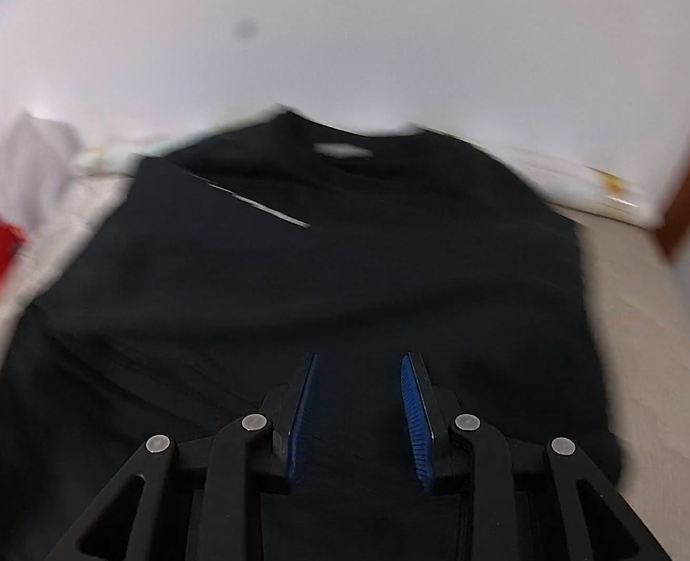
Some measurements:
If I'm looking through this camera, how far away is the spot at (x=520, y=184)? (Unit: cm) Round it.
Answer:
32 centimeters or so.
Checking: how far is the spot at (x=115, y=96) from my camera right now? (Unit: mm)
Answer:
The camera is 372 millimeters from the spot at (x=115, y=96).
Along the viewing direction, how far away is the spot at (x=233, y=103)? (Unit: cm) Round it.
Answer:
About 37 centimeters from the camera.
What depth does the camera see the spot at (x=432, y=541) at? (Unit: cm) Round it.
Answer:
Depth: 13 centimeters.
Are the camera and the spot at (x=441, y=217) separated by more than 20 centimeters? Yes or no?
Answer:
Yes
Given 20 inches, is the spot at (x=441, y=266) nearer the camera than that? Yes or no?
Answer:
Yes
